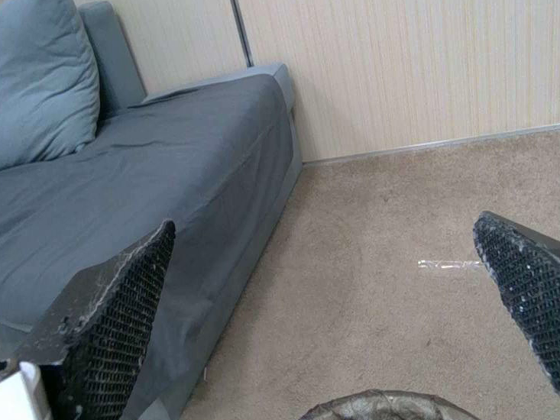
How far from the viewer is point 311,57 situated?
105.6 cm

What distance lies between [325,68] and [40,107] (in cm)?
79.9

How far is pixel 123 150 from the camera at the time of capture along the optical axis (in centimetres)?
88.8

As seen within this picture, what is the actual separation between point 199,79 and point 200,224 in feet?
2.129

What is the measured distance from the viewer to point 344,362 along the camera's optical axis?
0.632m

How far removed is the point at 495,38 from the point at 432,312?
566 millimetres

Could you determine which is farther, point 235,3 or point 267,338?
point 235,3

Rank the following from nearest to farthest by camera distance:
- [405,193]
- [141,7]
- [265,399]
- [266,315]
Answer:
[265,399], [266,315], [405,193], [141,7]

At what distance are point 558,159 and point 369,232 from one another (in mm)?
444

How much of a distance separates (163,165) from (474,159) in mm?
749

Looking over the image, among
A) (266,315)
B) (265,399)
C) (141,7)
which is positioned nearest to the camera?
(265,399)

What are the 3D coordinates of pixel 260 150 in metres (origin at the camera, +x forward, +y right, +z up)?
(0.885, -0.043, 0.105)

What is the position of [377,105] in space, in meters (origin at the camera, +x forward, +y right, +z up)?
(1.049, 0.282, 0.225)

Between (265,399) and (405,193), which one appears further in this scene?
(405,193)

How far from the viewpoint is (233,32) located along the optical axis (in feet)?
3.580

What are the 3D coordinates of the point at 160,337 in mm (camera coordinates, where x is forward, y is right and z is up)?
(565, -176, -142)

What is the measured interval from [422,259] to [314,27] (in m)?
0.564

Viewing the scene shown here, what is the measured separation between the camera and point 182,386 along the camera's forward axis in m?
0.664

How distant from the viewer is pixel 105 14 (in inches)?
45.31

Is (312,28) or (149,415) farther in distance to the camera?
(312,28)

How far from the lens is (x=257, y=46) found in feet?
3.599

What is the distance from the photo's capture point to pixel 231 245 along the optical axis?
2.477 ft

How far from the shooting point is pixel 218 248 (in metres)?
0.716
